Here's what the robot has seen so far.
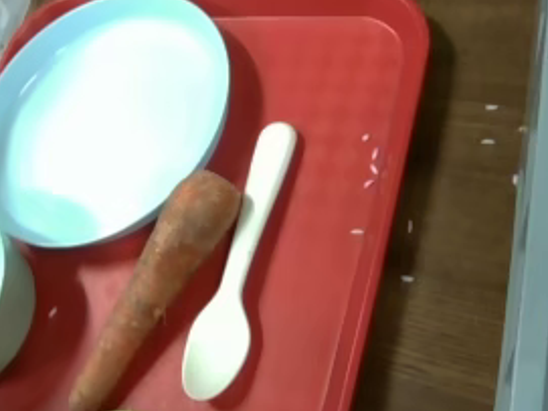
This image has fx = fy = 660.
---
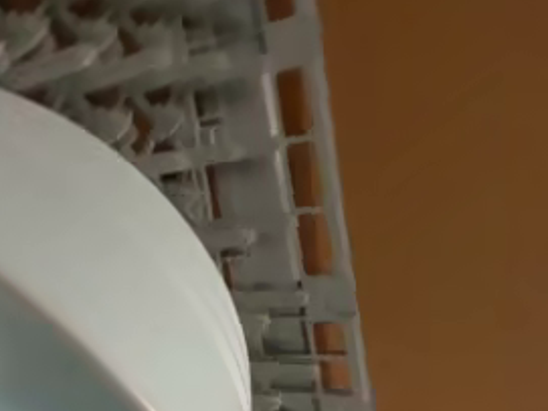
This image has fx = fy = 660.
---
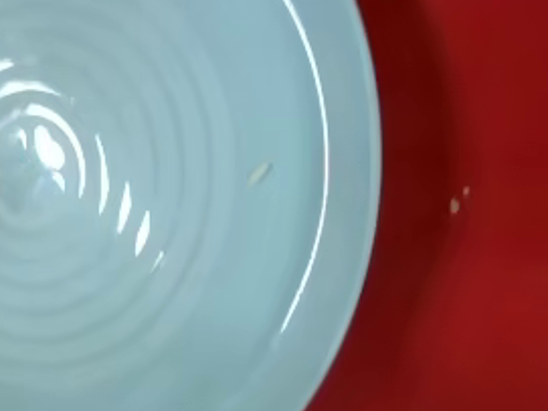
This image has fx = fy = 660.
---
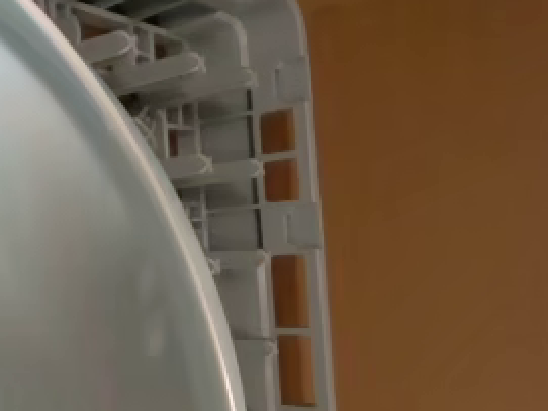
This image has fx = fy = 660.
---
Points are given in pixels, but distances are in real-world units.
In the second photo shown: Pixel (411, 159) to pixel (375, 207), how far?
The Euclidean distance from pixel (411, 159) to pixel (375, 207) measures 5.1 cm.
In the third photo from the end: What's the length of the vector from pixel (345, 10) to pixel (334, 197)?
As the crow flies, pixel (345, 10) to pixel (334, 197) is 15.1 cm.
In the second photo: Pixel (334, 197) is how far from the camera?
As far as I can tell, pixel (334, 197) is 49.0 cm from the camera.
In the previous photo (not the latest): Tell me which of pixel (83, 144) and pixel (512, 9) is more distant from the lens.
Between pixel (83, 144) and pixel (512, 9), the one lying at greater depth is pixel (83, 144).
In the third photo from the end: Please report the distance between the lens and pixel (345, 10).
Pixel (345, 10) has a depth from the camera of 52.5 cm.
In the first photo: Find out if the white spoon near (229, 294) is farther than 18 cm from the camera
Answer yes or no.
Yes.
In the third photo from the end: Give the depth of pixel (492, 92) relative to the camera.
From the lens, pixel (492, 92) is about 50.0 cm away.
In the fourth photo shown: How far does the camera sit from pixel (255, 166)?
Pixel (255, 166) lies at roughly 43.6 cm from the camera.
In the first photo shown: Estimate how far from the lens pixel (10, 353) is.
Pixel (10, 353) sits 35.8 cm from the camera.
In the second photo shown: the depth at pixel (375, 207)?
The distance between the lens and pixel (375, 207) is 55.4 cm.
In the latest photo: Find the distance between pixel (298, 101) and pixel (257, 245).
Going straight from pixel (298, 101) to pixel (257, 245) covers 9.8 cm.
